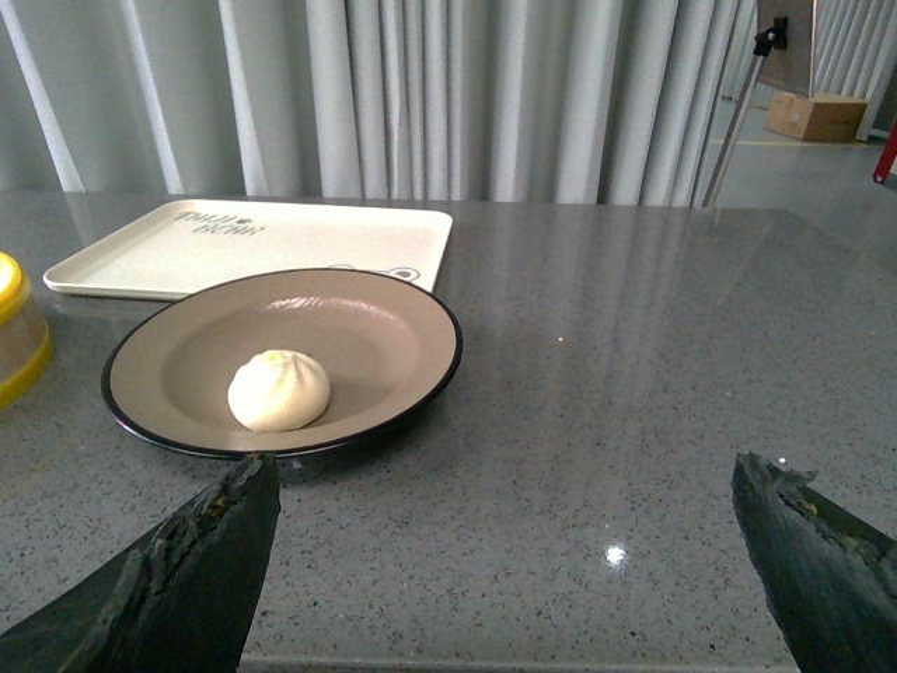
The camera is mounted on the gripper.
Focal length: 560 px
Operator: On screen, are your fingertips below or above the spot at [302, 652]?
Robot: Above.
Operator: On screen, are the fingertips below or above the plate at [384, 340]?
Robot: Below.
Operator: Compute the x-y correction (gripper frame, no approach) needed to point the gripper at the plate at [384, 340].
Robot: Left by 5.6 centimetres and down by 13.5 centimetres.
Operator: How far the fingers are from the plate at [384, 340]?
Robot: 31.9 centimetres.
